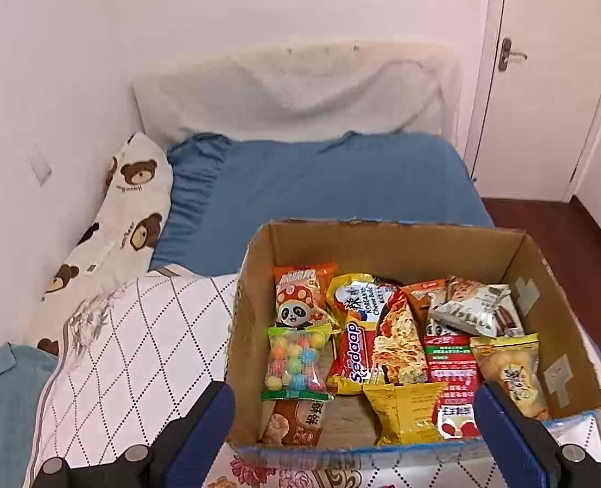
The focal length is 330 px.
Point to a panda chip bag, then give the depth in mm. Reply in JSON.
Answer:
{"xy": [301, 290], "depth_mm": 369}

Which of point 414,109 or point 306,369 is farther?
point 414,109

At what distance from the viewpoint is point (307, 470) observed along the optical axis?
266 millimetres

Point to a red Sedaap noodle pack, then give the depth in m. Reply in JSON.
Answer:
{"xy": [358, 350], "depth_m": 0.326}

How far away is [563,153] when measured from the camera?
1.525 metres

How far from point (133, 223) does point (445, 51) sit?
1492 mm

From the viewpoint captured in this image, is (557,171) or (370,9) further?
(557,171)

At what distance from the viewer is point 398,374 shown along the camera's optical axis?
12.30 inches

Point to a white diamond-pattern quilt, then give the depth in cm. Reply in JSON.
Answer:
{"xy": [133, 345], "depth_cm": 40.8}

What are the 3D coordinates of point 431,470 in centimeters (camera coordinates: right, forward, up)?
(12.2, 25.2, -22.0)

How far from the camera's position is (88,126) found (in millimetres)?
1127

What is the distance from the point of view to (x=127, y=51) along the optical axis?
4.189 ft

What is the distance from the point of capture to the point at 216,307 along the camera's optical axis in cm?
42.1

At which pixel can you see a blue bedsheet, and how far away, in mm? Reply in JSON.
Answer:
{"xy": [329, 183], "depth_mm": 1248}

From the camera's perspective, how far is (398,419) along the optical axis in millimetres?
258

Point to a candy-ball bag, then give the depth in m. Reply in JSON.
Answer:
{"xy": [296, 361], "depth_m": 0.328}

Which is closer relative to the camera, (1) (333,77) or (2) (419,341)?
(2) (419,341)

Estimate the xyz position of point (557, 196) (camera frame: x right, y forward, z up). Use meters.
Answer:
(1.690, 1.745, 0.390)

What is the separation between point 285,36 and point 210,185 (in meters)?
0.747

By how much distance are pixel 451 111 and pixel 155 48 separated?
145.7cm

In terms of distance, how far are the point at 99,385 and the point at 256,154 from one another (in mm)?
1236

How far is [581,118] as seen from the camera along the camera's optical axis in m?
1.334

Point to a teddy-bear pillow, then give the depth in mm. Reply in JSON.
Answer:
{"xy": [127, 215], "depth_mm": 1142}
